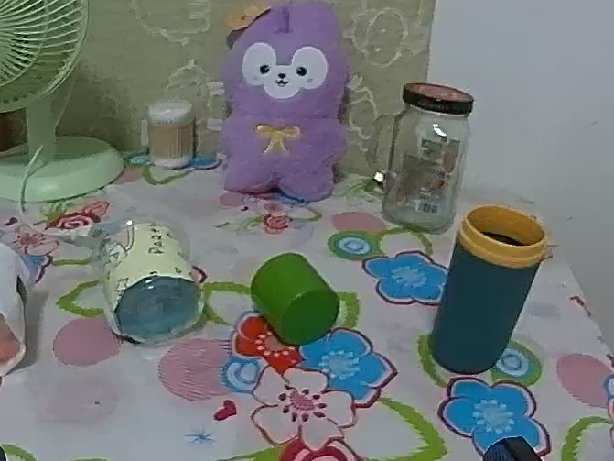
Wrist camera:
Comparing the cup with the purple plush, the longer one in reality is the purple plush.
to get centred horizontally in the frame, the cup needs to go left.
Taking the cup as reference, the purple plush appears on the left side in the photo.
Along the image's vertical axis, the cup is displaced from the purple plush in this direction: down.
the cup is the destination; in depth from the camera, the purple plush goes closer
